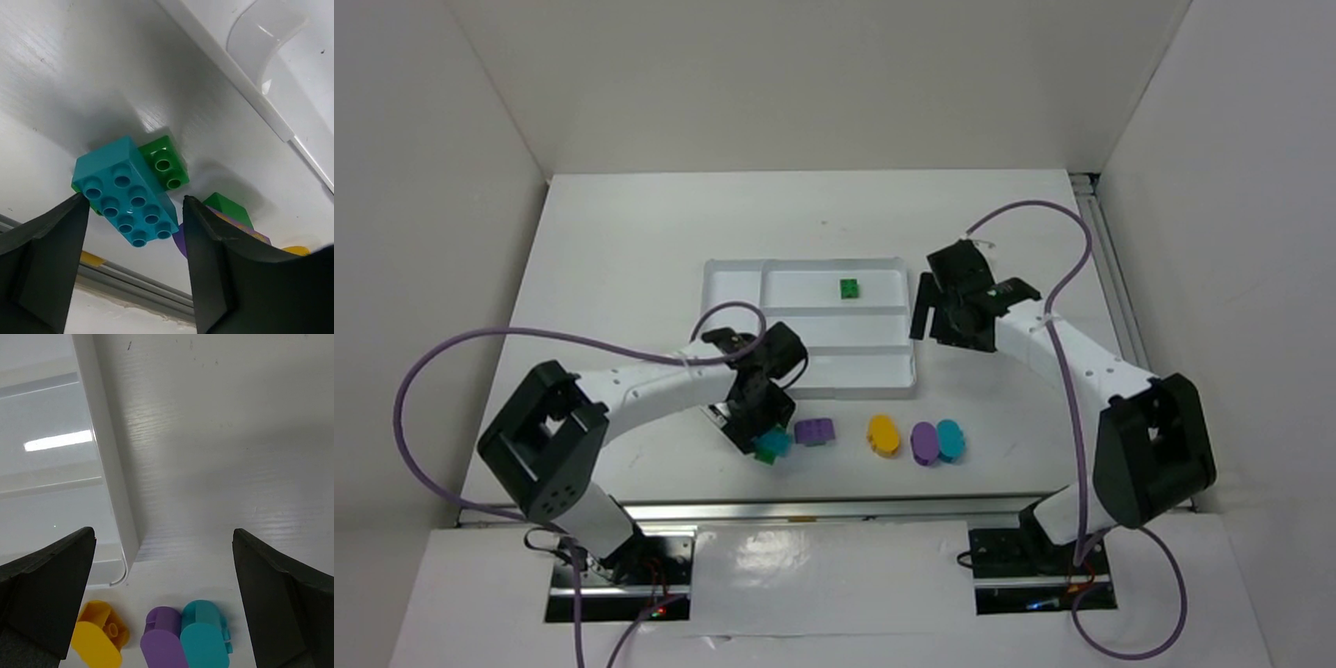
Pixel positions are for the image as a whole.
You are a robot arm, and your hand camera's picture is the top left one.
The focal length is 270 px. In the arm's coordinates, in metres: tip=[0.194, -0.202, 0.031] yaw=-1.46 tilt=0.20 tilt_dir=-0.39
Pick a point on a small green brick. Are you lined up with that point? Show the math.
Small green brick: at (162, 164)
Spot straight below the gripper: (132, 199)
Error right in the image ~ 0.017 m
Error up in the image ~ 0.013 m
Image right, in the arm's axes = (cos(yaw), sin(yaw)) = (cos(-1.46), sin(-1.46)) = (0.111, -0.994)
Image up, in the arm's axes = (-sin(yaw), cos(yaw)) = (0.994, 0.111)
Move = error right * image right + error up * image up = 0.017 * (0.111, -0.994) + 0.013 * (0.994, 0.111) = (0.015, -0.015) m
Target = tip + move = (0.194, -0.202) + (0.015, -0.015) = (0.209, -0.217) m
Length of the move = sqrt(0.015**2 + (-0.015)**2) = 0.021 m
Lined up (within 0.02 m)? 0.021 >= 0.02, so no
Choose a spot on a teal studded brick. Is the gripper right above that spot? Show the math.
Teal studded brick: at (123, 192)
Spot straight below the gripper: (132, 199)
Error right in the image ~ -0.005 m
Error up in the image ~ 0.014 m
Image right, in the arm's axes = (cos(yaw), sin(yaw)) = (cos(-1.46), sin(-1.46)) = (0.111, -0.994)
Image up, in the arm's axes = (-sin(yaw), cos(yaw)) = (0.994, 0.111)
Move = error right * image right + error up * image up = -0.005 * (0.111, -0.994) + 0.014 * (0.994, 0.111) = (0.013, 0.007) m
Target = tip + move = (0.194, -0.202) + (0.013, 0.007) = (0.207, -0.195) m
Length of the move = sqrt(0.013**2 + 0.007**2) = 0.015 m
Lined up (within 0.02 m)? 0.015 < 0.02, so yes
